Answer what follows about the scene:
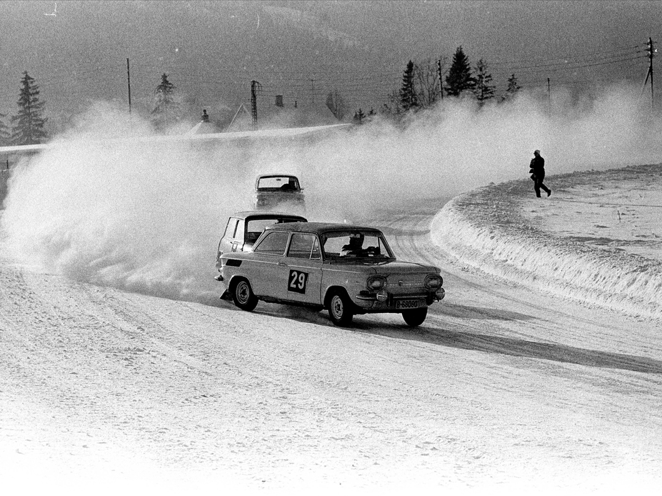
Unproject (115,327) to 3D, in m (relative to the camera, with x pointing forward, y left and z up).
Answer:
(12.45, 3.21, -1.18)

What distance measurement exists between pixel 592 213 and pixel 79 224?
16266 millimetres

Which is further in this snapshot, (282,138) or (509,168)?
(282,138)

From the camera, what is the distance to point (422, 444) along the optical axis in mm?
7292

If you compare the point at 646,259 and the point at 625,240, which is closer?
the point at 646,259

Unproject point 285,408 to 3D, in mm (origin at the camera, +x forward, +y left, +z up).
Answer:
(8370, 457, -1613)

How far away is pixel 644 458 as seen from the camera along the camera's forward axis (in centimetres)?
696

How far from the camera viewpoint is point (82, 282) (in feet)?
55.4

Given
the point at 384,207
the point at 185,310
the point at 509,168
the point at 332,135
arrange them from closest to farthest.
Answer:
1. the point at 185,310
2. the point at 384,207
3. the point at 509,168
4. the point at 332,135

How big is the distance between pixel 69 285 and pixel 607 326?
10054 mm

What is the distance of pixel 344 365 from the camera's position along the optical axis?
10292 millimetres

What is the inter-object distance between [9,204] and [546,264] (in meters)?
22.3

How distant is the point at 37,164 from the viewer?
35.2 m

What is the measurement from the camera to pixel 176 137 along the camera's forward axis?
76.0m

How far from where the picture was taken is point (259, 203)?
92.3 ft

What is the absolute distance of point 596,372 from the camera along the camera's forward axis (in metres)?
10.1

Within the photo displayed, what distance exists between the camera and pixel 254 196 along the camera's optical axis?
28.6 meters

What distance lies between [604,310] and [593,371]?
453 centimetres

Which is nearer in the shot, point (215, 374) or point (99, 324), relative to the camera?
point (215, 374)

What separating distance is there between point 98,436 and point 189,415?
3.38 ft

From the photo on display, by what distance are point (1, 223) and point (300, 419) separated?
81.5ft

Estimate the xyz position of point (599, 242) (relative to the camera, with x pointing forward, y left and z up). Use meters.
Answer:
(20.33, -6.50, 0.13)

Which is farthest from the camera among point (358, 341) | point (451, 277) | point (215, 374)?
point (451, 277)
